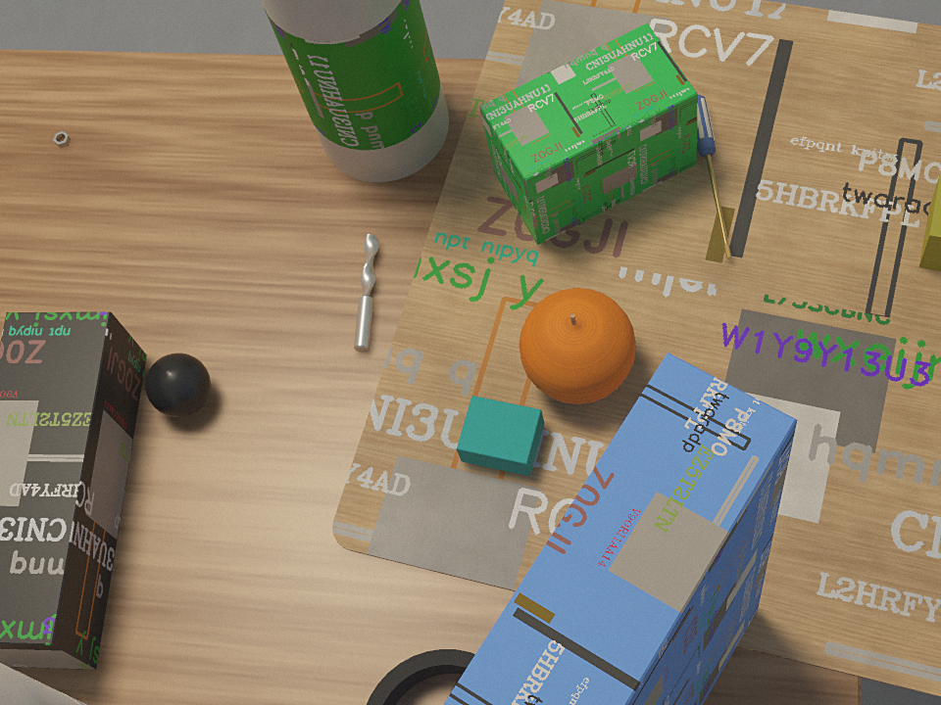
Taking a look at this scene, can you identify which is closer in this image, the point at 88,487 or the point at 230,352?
the point at 88,487

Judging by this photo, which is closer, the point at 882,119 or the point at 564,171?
the point at 564,171

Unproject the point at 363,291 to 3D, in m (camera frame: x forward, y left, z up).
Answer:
(0.911, 0.068, 0.039)

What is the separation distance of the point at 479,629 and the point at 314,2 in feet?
1.186

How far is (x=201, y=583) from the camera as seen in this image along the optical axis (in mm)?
850

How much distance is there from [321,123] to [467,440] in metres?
0.226

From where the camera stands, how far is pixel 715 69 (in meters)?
0.946

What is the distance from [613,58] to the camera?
0.862 m

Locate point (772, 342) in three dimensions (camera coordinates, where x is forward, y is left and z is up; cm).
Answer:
(86.2, -18.2, 0.6)

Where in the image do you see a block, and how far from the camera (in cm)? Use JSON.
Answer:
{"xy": [500, 436], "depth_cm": 83.6}

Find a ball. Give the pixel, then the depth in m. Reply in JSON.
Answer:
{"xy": [177, 385], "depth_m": 0.863}

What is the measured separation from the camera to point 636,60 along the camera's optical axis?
860 millimetres

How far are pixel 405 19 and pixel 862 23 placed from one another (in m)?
0.321

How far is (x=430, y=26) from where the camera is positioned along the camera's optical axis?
6.445 feet

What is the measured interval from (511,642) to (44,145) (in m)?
0.625

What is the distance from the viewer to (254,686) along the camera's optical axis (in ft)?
2.690

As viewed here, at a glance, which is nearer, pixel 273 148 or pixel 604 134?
pixel 604 134

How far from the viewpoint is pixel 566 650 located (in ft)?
1.670

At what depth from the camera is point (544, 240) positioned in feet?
2.979
